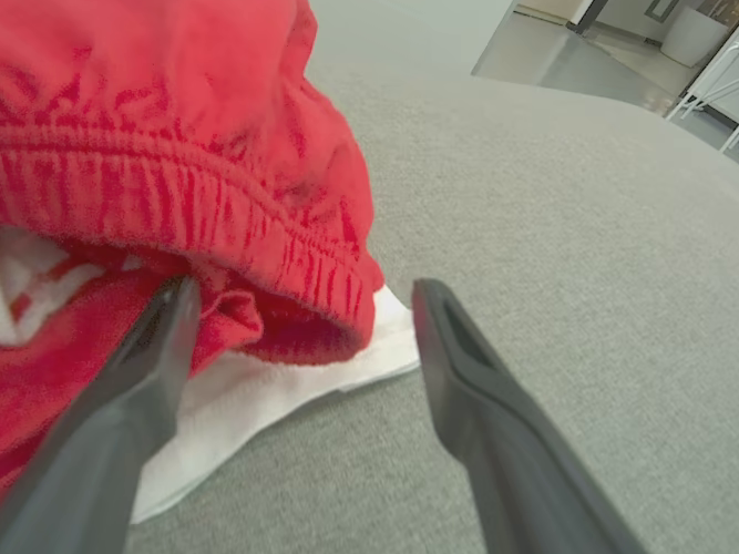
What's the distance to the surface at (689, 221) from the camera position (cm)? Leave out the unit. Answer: 49.2
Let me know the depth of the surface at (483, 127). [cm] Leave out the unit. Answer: 44.0
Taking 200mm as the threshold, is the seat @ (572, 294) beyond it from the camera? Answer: Yes.
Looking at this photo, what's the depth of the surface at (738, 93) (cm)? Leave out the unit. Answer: 321.9
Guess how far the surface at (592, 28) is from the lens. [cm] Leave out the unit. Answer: 401.5
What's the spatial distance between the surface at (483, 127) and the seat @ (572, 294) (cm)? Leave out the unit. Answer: 18.0
